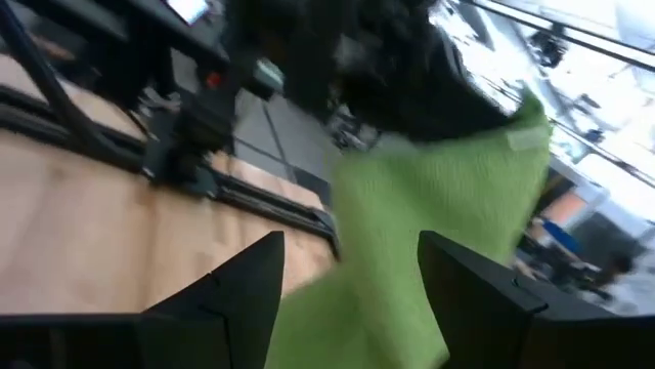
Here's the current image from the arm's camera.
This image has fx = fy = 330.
**Question:** So how far away from us is the surface at [173, 207] in this picture? Roughly is fine.
**Answer:** 535 millimetres

**Question:** Identify the one closer to the camera: the surface at [197, 233] or the surface at [617, 132].
**Answer:** The surface at [197, 233]

**Question:** How much deeper does the surface at [108, 244] sit in the image than the surface at [376, 124]? Roughly is fine.
**Answer:** 223 millimetres

**Question:** Find the depth of the surface at [50, 189]. Roughly is fine.
**Answer:** 415 millimetres

**Question:** What's the depth to the surface at [650, 248]? Roughly is fine.
**Answer:** 2644 millimetres

